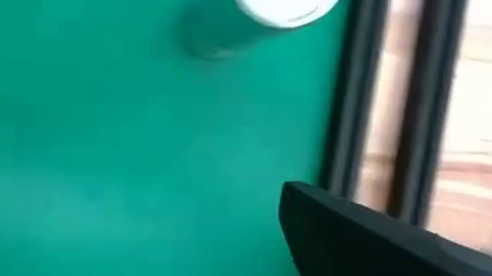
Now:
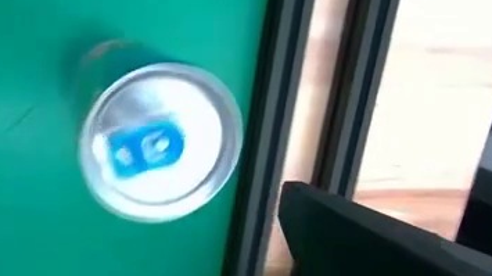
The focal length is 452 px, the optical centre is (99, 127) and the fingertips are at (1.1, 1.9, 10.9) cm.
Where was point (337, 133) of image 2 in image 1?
[419, 103]
